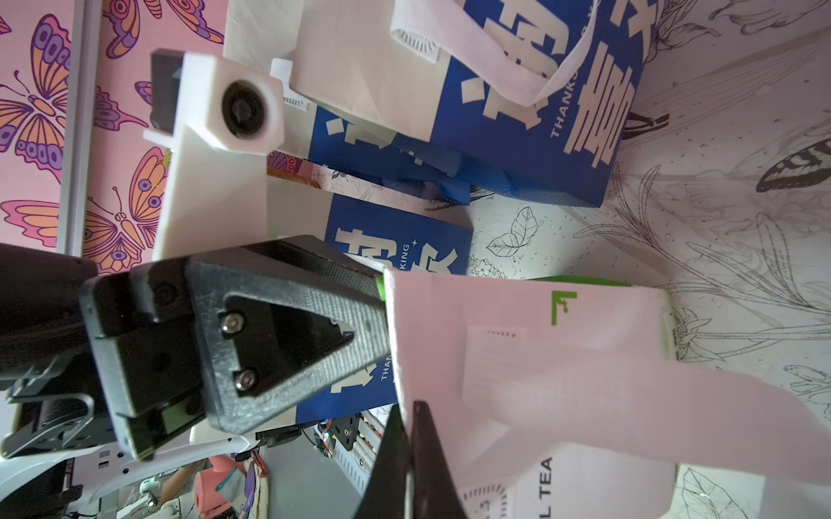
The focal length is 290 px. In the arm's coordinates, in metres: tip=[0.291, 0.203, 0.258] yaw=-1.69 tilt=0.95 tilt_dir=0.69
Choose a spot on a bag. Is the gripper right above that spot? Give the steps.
Bag: at (517, 128)
Where the gripper would land: (604, 342)
Error right in the picture: about -0.005 m
Error up in the picture: about 0.138 m
Picture right, in the arm's axes = (cos(yaw), sin(yaw)) = (cos(-1.69), sin(-1.69)) = (-0.119, -0.993)
Picture up, in the arm's axes = (-sin(yaw), cos(yaw)) = (0.993, -0.119)
Move = error right * picture right + error up * picture up = -0.005 * (-0.119, -0.993) + 0.138 * (0.993, -0.119) = (0.138, -0.011) m
Goal = tip + move = (0.291, 0.203) + (0.138, -0.011) = (0.429, 0.192) m
Length of the move = sqrt(0.138^2 + (-0.011)^2) = 0.138 m
Lined up (within 0.02 m)? 0.138 >= 0.02, so no
